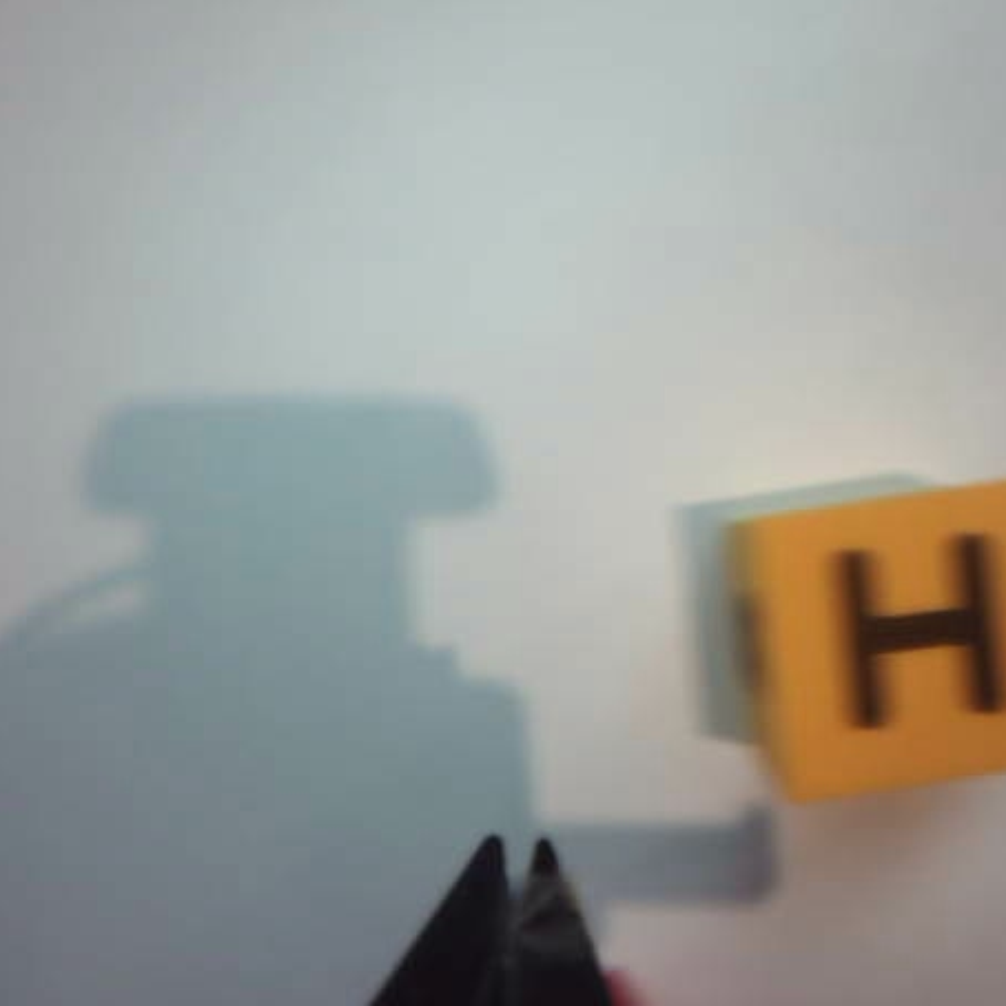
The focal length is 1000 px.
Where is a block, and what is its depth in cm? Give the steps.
Location: (896, 612)
Opposite edges: (879, 499), (921, 782)
Span in pixels = √((921 - 879)² + (782 - 499)²) = 286 px
True span ≈ 4.9 cm
Distance = focal length · true span / span in pixels = 1000 · 4.9 / 286 = 17.1 cm
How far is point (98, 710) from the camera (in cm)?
22.7
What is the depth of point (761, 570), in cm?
17.6
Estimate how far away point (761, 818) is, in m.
0.22
